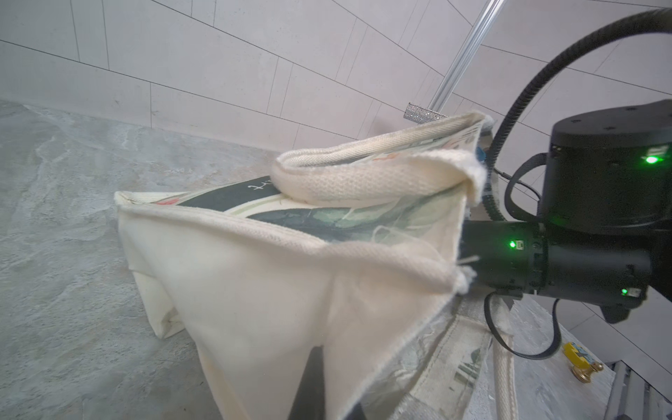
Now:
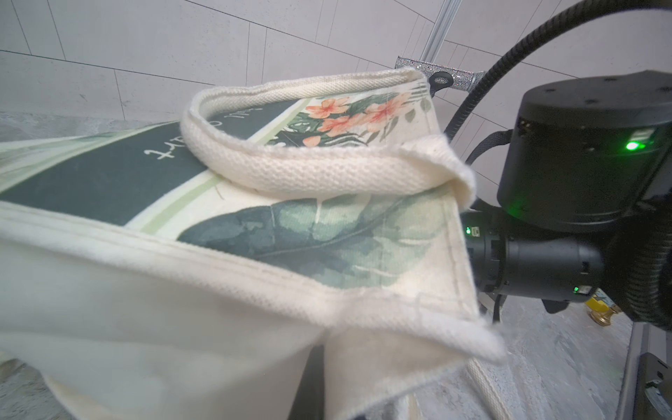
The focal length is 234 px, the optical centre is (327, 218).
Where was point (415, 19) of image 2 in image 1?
[427, 71]
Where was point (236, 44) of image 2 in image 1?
[263, 74]
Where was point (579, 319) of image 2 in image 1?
[561, 373]
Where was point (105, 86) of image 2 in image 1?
[139, 96]
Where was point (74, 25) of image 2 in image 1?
[123, 42]
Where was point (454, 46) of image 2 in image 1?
[460, 99]
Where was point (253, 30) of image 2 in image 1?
[280, 64]
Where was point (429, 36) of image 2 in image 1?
[438, 87]
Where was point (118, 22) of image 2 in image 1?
[163, 44]
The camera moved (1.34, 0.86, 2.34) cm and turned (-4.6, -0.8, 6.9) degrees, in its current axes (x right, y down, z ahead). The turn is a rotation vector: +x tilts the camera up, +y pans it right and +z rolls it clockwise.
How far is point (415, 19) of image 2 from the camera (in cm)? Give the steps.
In image 1: (427, 71)
Lens distortion: small, but non-square pixels can throw off triangulation
Estimated depth ≈ 68.5 cm
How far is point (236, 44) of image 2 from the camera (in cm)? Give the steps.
In image 1: (263, 74)
Lens distortion: small, but non-square pixels can throw off triangulation
Estimated depth ≈ 49.4 cm
